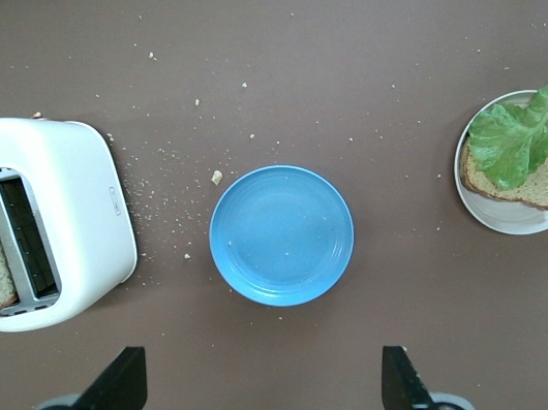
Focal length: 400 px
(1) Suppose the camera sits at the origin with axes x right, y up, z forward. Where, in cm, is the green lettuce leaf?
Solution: (28.7, 8.6, 51.8)
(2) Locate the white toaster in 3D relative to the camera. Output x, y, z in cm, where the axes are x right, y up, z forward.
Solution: (-24.6, 2.8, 39.7)
